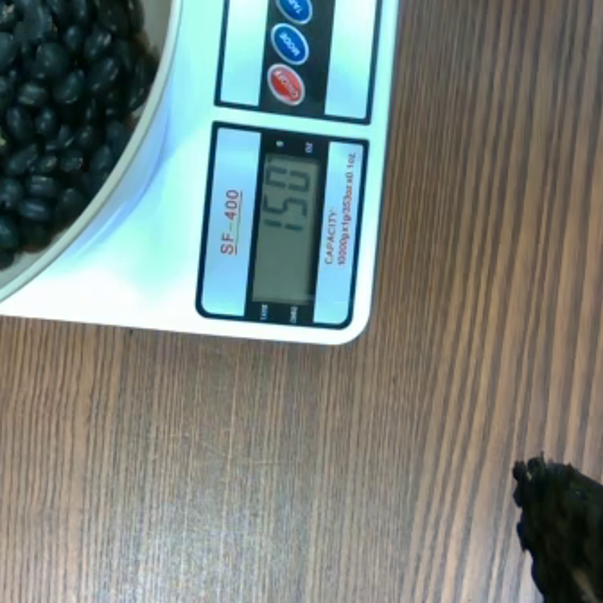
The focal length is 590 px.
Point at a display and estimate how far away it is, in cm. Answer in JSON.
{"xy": [284, 252], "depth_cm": 20.4}
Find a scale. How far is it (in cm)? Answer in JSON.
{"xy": [235, 255], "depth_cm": 20.2}
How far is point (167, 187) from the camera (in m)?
0.20
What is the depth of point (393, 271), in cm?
22.0
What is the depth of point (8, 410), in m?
0.22
